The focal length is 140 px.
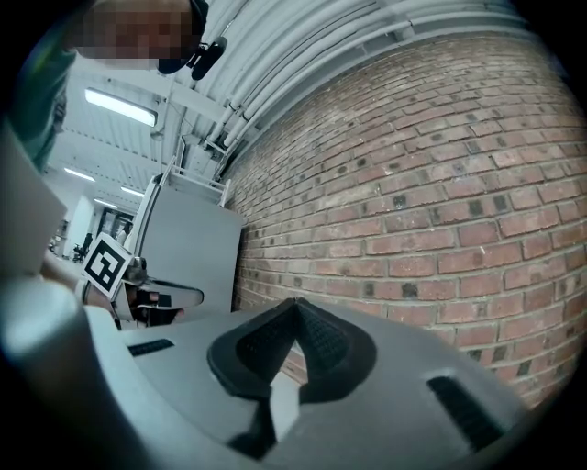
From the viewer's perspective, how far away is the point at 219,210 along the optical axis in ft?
2.36

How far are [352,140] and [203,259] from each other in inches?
34.93

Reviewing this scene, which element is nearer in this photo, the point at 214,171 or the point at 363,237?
the point at 363,237

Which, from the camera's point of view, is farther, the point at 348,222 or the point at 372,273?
the point at 348,222

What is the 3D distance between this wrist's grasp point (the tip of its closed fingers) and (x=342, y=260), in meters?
0.34

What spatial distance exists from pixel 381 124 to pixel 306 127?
0.49 m

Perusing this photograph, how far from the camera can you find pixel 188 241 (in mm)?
578

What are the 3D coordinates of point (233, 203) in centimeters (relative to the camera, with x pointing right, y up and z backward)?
(-62.0, 27.1, -127.2)

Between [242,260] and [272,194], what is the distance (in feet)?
1.53

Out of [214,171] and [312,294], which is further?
[214,171]

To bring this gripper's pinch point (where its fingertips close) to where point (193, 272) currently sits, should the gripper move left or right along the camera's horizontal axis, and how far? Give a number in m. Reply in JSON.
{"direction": "left", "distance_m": 0.502}

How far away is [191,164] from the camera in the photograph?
176.3 cm

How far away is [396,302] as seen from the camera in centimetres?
27.5

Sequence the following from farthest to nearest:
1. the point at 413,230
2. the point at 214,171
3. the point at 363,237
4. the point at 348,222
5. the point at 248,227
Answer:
the point at 214,171 → the point at 248,227 → the point at 348,222 → the point at 363,237 → the point at 413,230

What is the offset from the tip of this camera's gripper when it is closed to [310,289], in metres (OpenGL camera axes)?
(0.056, -0.154, -0.353)

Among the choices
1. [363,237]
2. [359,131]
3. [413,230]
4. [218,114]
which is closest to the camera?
[413,230]

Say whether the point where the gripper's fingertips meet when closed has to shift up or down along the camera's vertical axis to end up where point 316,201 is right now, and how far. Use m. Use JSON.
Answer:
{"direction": "up", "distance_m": 0.171}

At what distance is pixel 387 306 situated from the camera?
288 mm

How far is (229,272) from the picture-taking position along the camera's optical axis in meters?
0.72

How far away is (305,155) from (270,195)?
30.8cm

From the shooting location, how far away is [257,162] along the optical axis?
1.13m

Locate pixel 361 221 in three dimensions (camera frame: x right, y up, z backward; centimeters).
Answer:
(19.9, 2.8, -39.5)

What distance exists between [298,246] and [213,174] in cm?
224.7

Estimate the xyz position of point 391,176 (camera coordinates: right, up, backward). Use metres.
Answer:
(0.288, 0.164, -0.355)

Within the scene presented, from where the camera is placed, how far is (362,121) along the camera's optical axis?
1.517ft

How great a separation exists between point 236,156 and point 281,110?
104.5 cm

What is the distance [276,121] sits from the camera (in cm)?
114.2
